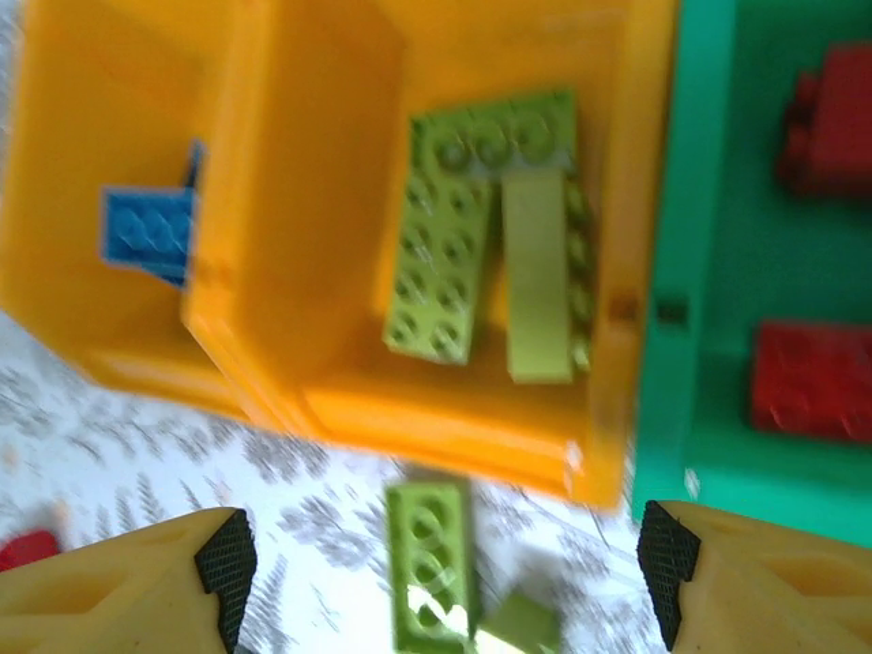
<question>Which side edge of the image, left or right, would the blue lego brick located at 146,221 reach if pushed sideways along the longest route out?
[1] left
[2] right</question>
<answer>[2]</answer>
<question>In which direction, leftward or rightward from the camera, would a sideways sweep of the blue lego brick located at 146,221 bring it into contact with the red lego located at 824,162?
[1] rightward
[2] leftward</question>
<answer>[1]</answer>
<question>If they were matching objects, which would take up more pixels in this wrist-camera shot, the blue lego brick located at 146,221 or the red lego located at 824,162?
[1] the red lego
[2] the blue lego brick</question>
<answer>[1]</answer>
<question>If the red lego located at 824,162 and the blue lego brick located at 146,221 were towed in a line straight toward the camera, would the blue lego brick located at 146,221 be in front?
[1] no
[2] yes</question>
<answer>[1]</answer>
<question>If this image is rotated 90 degrees clockwise, would the red lego located at 824,162 end up below or above the gripper?
[1] above
[2] below</question>
<answer>[2]</answer>
